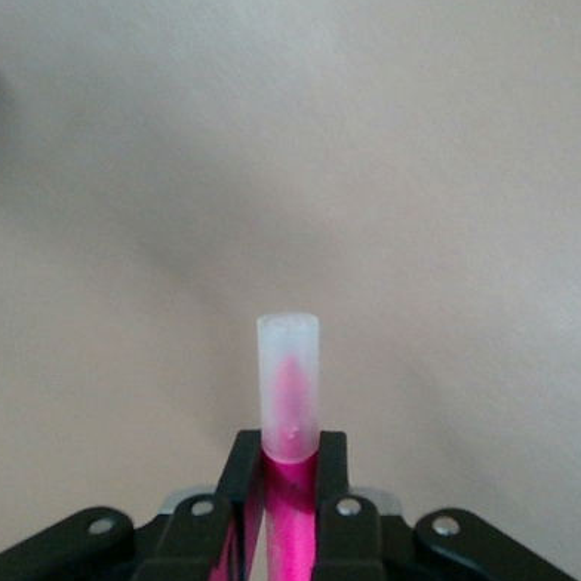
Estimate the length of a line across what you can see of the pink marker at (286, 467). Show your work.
Real span ≈ 1.3 cm
Edge pixels: (264, 468), (315, 467)
Span in pixels = √((315 - 264)² + (468 - 467)²) = 51 px
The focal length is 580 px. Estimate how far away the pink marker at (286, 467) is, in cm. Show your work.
Depth = focal length × real span / span in pixels = 580 × 1.3 / 51 = 14.8 cm
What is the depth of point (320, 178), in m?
0.27
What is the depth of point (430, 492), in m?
0.28
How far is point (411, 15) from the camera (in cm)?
25.3
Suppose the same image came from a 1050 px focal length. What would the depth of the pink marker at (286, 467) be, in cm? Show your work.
Depth = focal length × real span / span in pixels = 1050 × 1.3 / 51 = 26.8 cm
